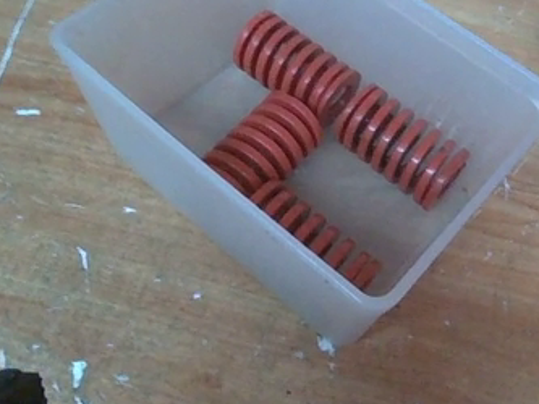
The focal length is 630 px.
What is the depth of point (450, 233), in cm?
18.6
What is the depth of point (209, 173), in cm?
18.7
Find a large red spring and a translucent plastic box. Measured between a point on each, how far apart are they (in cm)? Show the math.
Large red spring: pixel (274, 199), depth ≈ 22.9 cm
Translucent plastic box: pixel (148, 50), depth ≈ 24.5 cm
Difference in the image plane ≈ 7.7 cm
Depth difference = 24.5 − 22.9 = 1.6 cm
Total distance = √(difference in the image plane² + depth difference²) = √(7.7² + 1.6²) = 7.9 cm
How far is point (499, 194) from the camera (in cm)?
28.0
